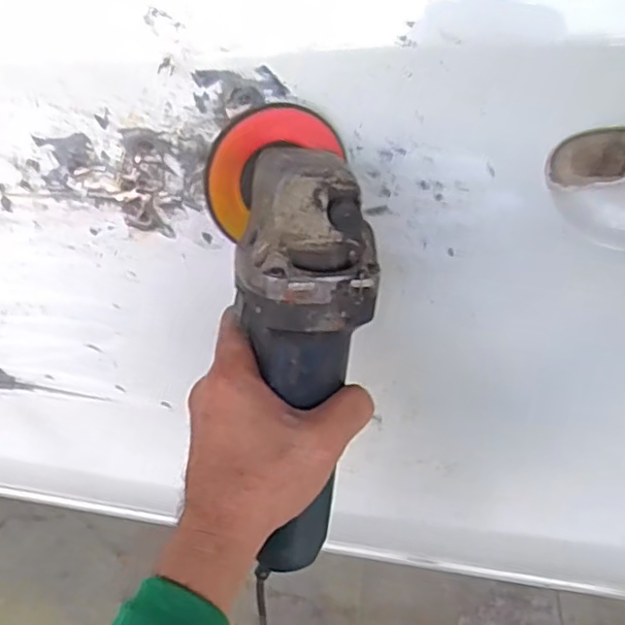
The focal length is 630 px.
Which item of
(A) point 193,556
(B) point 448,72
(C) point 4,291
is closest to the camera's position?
(A) point 193,556

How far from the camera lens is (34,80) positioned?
412mm

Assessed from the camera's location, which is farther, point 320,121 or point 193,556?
point 320,121

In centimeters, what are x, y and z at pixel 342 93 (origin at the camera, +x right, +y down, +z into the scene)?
(1.8, -13.3, 38.4)

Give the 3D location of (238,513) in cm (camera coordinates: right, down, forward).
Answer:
(-3.8, 10.3, 32.3)

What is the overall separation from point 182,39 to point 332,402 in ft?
0.77

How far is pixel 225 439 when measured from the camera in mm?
341

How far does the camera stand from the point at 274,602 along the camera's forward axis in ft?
3.22

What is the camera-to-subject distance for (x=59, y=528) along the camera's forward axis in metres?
1.03

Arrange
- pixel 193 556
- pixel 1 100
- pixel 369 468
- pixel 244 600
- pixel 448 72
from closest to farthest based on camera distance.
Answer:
pixel 193 556, pixel 448 72, pixel 1 100, pixel 369 468, pixel 244 600

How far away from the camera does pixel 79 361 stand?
0.57m

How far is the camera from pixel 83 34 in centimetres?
39.1

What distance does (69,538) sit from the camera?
100.9 centimetres

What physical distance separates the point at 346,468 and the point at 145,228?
302mm

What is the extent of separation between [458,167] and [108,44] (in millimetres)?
230

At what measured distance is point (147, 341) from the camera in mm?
535

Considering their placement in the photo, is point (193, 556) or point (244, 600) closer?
point (193, 556)

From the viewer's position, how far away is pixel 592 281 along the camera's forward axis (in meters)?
0.44

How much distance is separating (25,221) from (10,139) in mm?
62

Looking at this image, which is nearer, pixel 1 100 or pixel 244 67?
pixel 244 67

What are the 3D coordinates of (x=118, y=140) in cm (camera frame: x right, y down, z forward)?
(-13.1, -11.6, 42.6)

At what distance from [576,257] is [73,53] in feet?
1.16

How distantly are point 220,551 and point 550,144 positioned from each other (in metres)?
0.30
